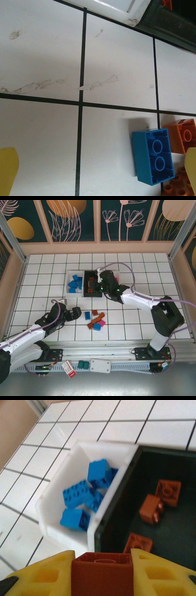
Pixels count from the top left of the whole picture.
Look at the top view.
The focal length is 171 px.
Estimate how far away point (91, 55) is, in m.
0.173
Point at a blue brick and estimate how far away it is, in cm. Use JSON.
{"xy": [153, 156], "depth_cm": 16.3}
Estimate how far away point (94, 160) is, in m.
0.154
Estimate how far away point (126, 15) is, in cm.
16.3
